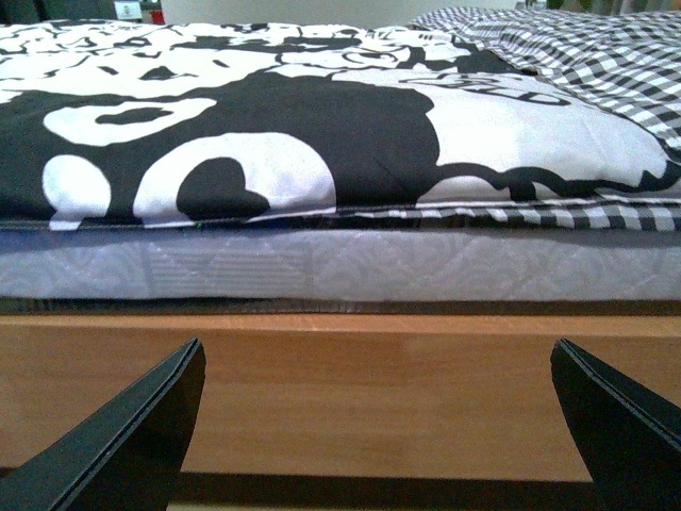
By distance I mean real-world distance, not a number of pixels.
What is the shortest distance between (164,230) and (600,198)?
0.833 ft

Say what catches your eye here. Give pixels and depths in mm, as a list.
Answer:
- mattress (318,265): 255 mm

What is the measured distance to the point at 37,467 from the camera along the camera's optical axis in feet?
0.20

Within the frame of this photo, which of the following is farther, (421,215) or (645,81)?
(645,81)

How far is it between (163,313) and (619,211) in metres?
0.28

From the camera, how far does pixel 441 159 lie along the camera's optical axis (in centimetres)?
24.3

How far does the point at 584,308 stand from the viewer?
0.27 meters

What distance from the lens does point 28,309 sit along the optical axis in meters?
0.27

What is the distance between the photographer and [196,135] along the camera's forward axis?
0.858ft

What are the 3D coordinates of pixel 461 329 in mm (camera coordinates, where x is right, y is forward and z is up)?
(70, 245, -40)

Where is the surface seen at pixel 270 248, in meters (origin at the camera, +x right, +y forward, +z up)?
(-0.041, 0.250, 0.007)

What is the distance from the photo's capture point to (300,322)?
25.2 cm

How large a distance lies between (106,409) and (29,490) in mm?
17

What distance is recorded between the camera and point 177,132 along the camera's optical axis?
26.5 centimetres

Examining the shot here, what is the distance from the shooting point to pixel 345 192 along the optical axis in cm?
23.8

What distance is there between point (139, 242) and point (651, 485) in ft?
0.82

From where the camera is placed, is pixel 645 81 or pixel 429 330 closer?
pixel 429 330
